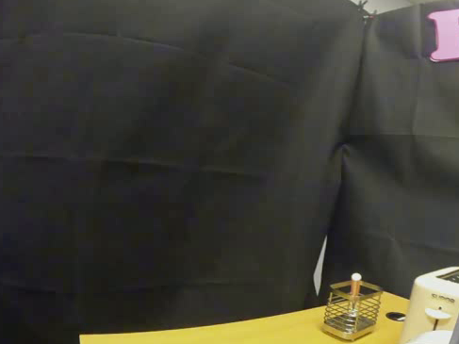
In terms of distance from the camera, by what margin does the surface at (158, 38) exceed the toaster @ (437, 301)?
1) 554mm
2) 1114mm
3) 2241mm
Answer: 1)
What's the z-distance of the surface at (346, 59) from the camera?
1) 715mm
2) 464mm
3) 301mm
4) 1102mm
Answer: 4)
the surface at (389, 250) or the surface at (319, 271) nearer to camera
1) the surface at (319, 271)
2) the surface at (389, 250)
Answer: 2)
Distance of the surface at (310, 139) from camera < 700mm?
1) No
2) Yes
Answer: 1)
